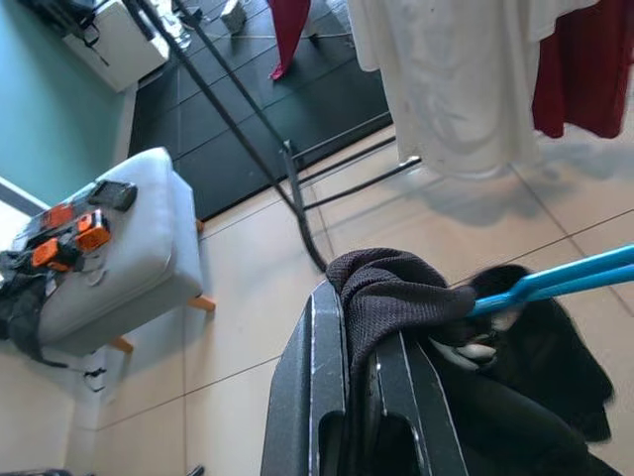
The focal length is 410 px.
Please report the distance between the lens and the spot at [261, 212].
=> roughly 55.2 in
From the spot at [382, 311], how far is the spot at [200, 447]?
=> roughly 46.1 in
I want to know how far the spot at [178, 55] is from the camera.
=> roughly 27.2 in
